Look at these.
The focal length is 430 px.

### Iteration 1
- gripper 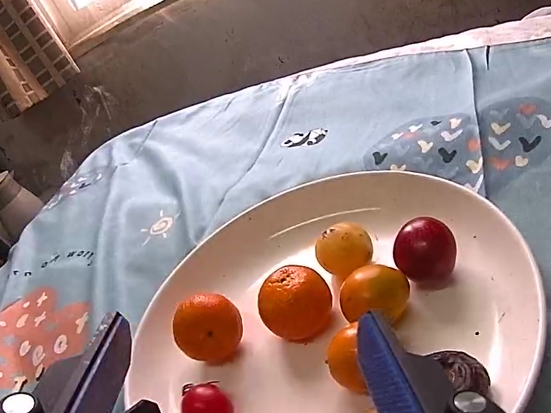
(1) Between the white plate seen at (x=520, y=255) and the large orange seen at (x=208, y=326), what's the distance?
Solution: about 19.3cm

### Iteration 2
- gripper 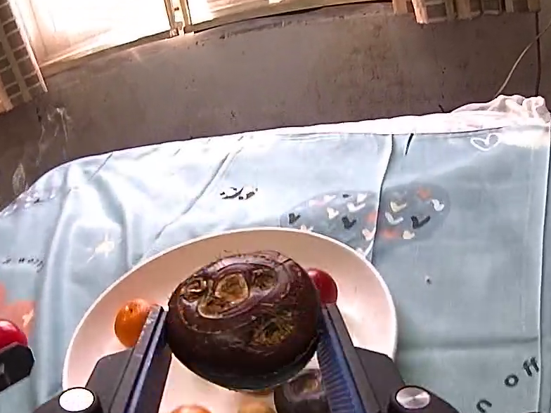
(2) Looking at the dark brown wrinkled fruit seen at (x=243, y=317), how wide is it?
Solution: about 4.2cm
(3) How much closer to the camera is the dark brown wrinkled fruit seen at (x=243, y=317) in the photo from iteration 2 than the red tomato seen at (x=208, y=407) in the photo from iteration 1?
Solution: 11.5cm
